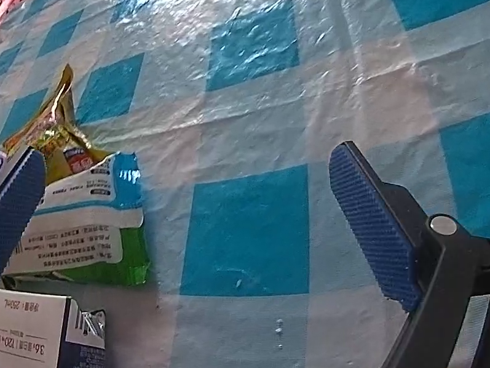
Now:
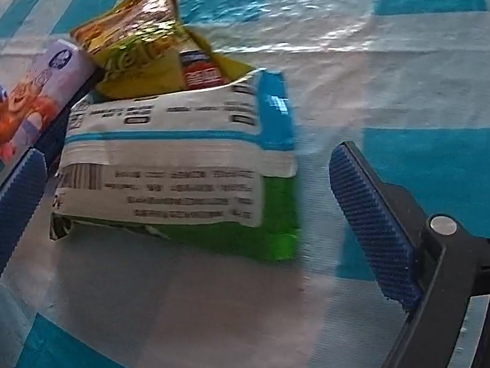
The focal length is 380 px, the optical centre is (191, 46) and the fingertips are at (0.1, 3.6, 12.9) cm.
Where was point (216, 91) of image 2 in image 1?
[82, 174]
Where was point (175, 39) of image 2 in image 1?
[59, 142]
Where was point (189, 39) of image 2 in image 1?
[70, 139]
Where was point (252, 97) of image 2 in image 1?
[107, 175]
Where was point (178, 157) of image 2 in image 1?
[61, 223]
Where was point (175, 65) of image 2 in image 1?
[62, 160]
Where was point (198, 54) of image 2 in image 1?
[76, 149]
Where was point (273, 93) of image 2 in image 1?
[126, 169]
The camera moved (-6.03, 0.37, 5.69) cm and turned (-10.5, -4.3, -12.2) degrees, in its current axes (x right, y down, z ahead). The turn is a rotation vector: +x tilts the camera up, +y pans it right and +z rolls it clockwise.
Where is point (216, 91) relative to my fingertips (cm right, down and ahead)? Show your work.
In image 1: (82, 174)
Lens distortion: too large to triangulate
Depth by eye ~ 13.7 cm
Right of the camera = (x - centre x) * depth / focal length = (216 - 191) * 13.7 / 380 = 0.9 cm
Down from the camera = (y - centre y) * depth / focal length = (91 - 46) * 13.7 / 380 = 1.6 cm
From the fingertips = (right, down, depth) - fingertips = (0.9, 1.6, 13.7) - (0.1, 3.6, 12.9) = (0.8, -2.0, 0.8) cm
Between the fingers? maybe
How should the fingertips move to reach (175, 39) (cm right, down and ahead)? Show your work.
In image 1: (59, 142)
Lens distortion: too large to triangulate
Depth by eye ~ 16.4 cm
Right of the camera = (x - centre x) * depth / focal length = (175 - 191) * 16.4 / 380 = -0.7 cm
Down from the camera = (y - centre y) * depth / focal length = (39 - 46) * 16.4 / 380 = -0.3 cm
From the fingertips = (right, down, depth) - fingertips = (-0.7, -0.3, 16.4) - (0.1, 3.6, 12.9) = (-0.8, -3.9, 3.5) cm
Between the fingers? no
